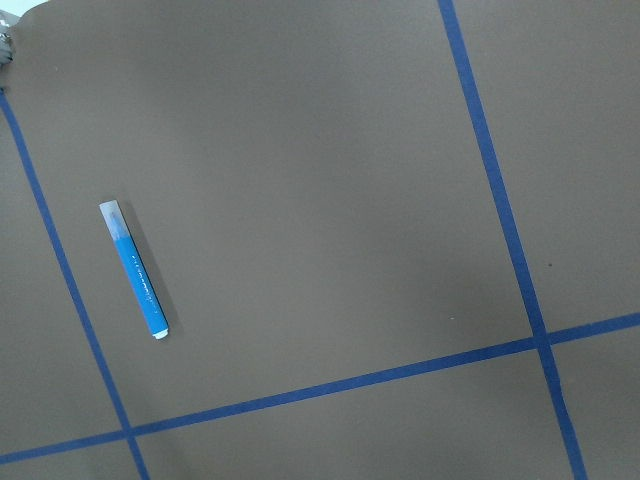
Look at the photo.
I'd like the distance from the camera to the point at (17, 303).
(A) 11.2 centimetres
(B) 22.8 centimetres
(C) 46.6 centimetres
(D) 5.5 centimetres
(C) 46.6 centimetres
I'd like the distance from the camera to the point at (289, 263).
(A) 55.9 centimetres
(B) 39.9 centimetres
(B) 39.9 centimetres
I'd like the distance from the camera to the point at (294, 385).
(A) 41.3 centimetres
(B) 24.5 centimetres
(A) 41.3 centimetres
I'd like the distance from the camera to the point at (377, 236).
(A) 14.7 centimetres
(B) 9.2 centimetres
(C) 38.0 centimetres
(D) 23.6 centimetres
(C) 38.0 centimetres
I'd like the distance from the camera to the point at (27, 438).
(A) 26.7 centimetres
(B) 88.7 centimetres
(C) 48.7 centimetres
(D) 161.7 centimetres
(C) 48.7 centimetres
